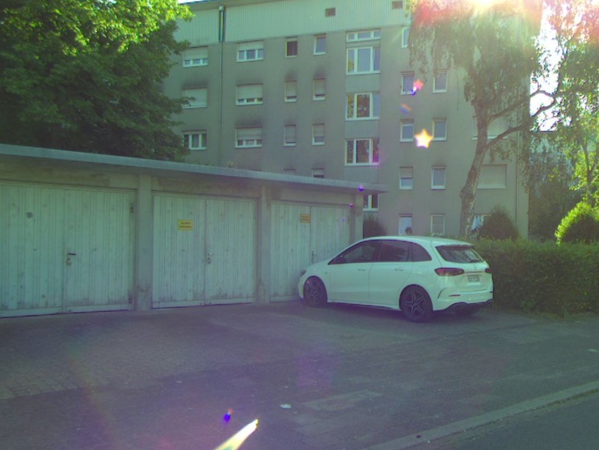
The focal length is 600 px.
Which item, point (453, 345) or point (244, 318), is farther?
point (244, 318)

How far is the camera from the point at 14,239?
10542 mm

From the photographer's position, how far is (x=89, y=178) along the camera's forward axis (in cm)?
1120

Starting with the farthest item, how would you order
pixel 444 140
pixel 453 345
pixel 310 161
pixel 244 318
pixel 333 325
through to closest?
pixel 310 161 → pixel 444 140 → pixel 244 318 → pixel 333 325 → pixel 453 345

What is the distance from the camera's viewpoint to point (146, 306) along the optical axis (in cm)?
1173

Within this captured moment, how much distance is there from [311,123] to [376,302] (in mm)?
26538

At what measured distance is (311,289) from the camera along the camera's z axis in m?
13.2

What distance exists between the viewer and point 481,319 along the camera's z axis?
428 inches

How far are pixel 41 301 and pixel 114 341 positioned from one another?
2.90m

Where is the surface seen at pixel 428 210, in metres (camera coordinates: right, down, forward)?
(7.43, -0.75, 34.45)

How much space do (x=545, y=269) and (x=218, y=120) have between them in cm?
2981

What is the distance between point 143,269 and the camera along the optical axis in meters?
11.7

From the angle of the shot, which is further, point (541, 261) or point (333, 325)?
point (541, 261)

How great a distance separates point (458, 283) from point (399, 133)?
25473 millimetres

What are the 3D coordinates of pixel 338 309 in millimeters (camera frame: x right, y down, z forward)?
(802, 1662, 12341)

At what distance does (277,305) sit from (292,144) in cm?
2569

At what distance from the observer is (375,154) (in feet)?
129

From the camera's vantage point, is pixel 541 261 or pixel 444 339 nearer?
pixel 444 339

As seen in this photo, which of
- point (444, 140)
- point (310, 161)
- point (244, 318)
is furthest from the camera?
point (310, 161)

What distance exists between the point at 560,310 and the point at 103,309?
9056 mm

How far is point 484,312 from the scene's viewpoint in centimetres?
1200

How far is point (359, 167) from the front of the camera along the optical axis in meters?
36.2

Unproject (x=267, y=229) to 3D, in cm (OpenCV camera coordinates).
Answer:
(-69, 11, 1354)
